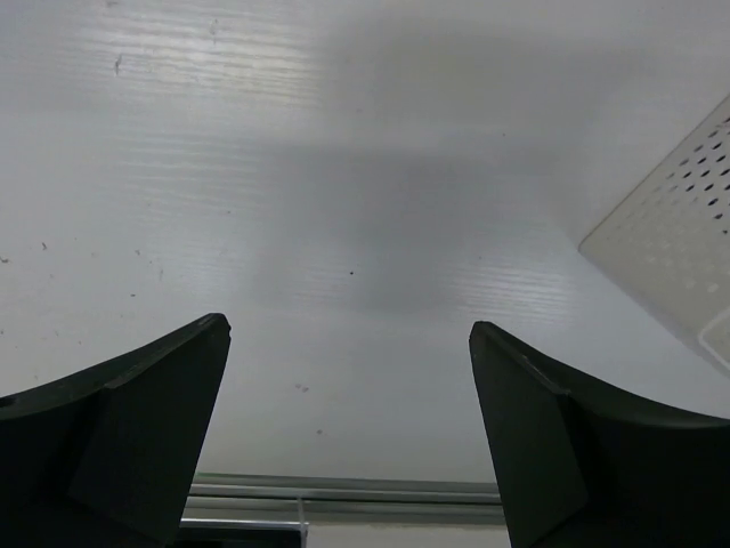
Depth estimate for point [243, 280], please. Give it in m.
0.265
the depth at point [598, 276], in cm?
27.7
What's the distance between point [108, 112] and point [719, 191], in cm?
30.1
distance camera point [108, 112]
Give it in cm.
22.3
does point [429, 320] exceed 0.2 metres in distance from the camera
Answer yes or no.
yes
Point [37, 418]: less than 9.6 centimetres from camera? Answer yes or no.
yes
